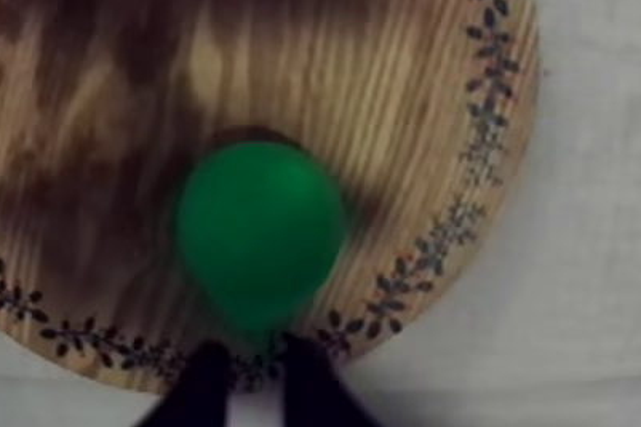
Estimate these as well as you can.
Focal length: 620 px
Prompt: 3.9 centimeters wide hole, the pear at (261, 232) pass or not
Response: No

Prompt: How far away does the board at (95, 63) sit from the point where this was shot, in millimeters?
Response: Roughly 253 millimeters from the viewpoint.

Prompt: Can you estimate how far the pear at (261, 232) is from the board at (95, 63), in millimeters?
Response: Roughly 106 millimeters.

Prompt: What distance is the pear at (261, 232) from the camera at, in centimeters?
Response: Approximately 22.5 centimeters.

